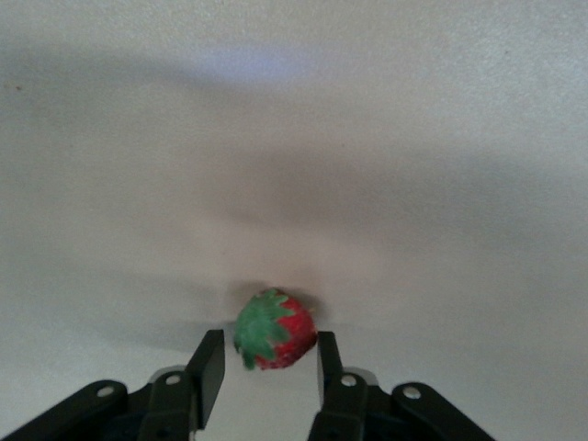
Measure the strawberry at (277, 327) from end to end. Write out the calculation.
Real size ≈ 3.3 cm
Endpoints: (236, 348), (308, 312)
Size in the image = √((308 − 236)² + (348 − 312)²) = 80 px
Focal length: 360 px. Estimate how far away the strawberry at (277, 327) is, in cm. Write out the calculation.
Distance = focal length × real size ÷ size in the image = 360 × 3.3 ÷ 80 = 14.8 cm
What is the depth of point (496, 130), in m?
0.136
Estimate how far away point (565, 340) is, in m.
0.177
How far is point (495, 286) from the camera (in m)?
0.164
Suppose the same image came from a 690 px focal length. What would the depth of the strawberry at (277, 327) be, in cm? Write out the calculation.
Distance = focal length × real size ÷ size in the image = 690 × 3.3 ÷ 80 = 28.5 cm
